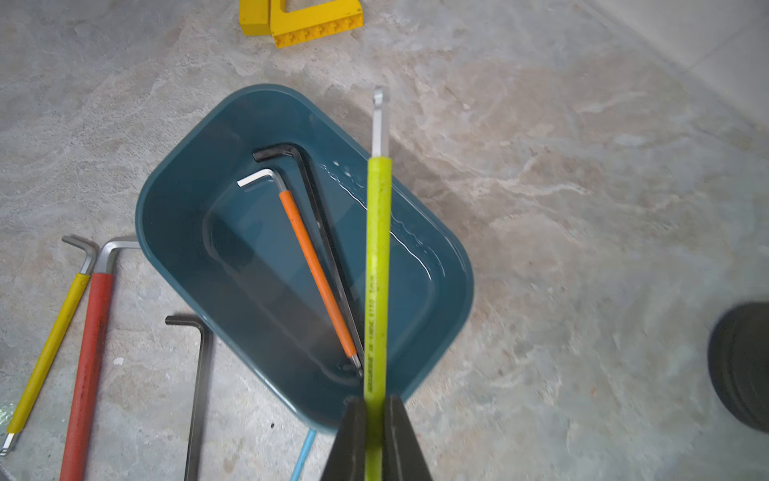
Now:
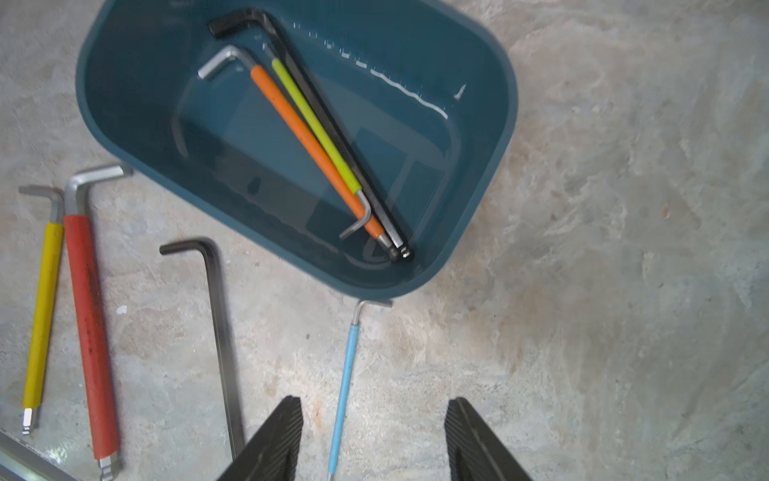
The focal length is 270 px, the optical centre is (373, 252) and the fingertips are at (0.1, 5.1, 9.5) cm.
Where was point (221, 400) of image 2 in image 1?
[183, 465]
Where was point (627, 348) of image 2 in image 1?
out of view
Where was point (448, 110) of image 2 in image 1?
[428, 266]
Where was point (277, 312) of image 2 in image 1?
[251, 397]
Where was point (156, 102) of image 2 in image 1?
[196, 198]
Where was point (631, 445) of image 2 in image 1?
out of view
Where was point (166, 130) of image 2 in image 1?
[197, 222]
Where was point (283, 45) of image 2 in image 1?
[310, 183]
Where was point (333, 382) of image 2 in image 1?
[284, 472]
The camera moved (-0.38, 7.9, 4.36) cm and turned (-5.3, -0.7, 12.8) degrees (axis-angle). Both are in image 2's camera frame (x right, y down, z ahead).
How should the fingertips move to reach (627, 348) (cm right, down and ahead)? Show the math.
Match in image 1: out of view, so can't triangulate
Depth ~ 21.2 cm
Right of the camera ~ 20.0 cm
Down from the camera ~ 7.0 cm
From the fingertips = (right, down, depth) - fingertips = (20.0, 7.0, 21.2) - (0.1, 5.1, 9.5) = (19.9, 1.9, 11.7) cm
Is that point where the fingertips would close? no
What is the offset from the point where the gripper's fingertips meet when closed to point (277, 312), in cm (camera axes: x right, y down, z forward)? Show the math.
Match in image 1: (251, 397)
Lens distortion: small, but non-square pixels can throw off triangulation
Depth ~ 22.2 cm
Right of the camera ~ -7.9 cm
Down from the camera ~ 4.6 cm
From the fingertips = (right, down, depth) - fingertips = (-7.9, 4.6, 22.2) - (0.1, 5.1, 9.5) = (-8.0, -0.5, 12.7) cm
Is that point where the fingertips would close? no
